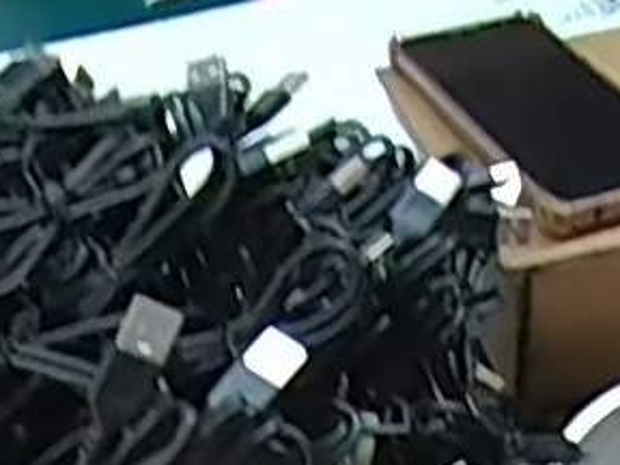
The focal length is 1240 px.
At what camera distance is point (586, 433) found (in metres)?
0.471

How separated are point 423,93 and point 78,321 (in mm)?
269

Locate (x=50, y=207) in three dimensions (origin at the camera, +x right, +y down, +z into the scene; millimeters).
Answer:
(-67, -6, 339)

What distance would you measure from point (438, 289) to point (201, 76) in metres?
0.100

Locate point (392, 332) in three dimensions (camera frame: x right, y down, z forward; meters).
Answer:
(0.025, 0.031, 0.381)

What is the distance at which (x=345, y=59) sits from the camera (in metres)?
0.883

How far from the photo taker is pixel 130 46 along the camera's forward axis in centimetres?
87.1

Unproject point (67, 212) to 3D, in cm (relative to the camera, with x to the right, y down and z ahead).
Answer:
(-6.3, -0.5, 33.9)

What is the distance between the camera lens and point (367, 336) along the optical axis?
1.243ft

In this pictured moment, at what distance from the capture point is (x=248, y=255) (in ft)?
1.155

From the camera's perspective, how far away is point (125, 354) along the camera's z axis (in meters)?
0.306

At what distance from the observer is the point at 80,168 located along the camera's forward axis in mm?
358

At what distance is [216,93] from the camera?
394 mm

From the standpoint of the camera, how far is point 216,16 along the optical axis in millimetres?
880

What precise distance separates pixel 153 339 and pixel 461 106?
0.267m
